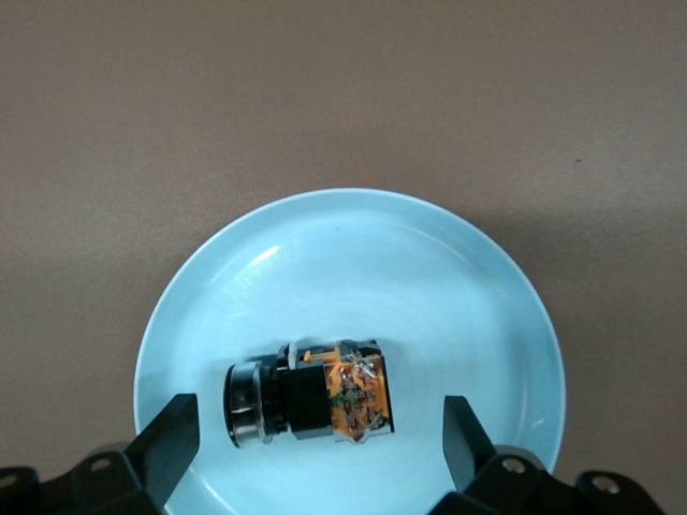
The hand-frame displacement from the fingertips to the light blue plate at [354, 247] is 1 inch to the right, 3 inches up and 1 inch forward.
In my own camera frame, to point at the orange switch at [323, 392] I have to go up.
